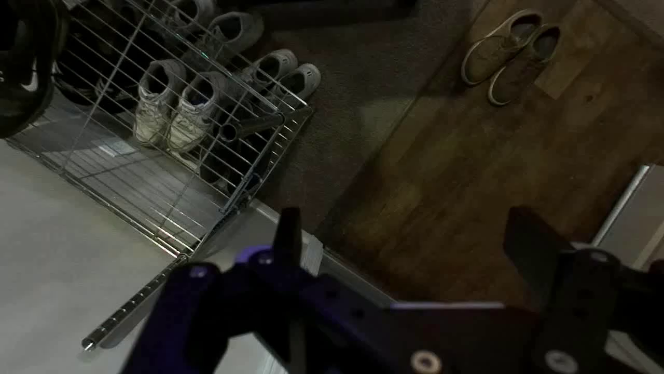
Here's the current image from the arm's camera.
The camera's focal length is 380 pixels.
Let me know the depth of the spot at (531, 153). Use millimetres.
1471 millimetres
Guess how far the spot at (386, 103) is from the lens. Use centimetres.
145.0 centimetres
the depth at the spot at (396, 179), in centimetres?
152.2 centimetres
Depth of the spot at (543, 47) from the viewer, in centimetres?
136.5 centimetres
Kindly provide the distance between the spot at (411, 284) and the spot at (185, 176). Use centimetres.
100.2 centimetres
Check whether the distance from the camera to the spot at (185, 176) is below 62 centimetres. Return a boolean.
false
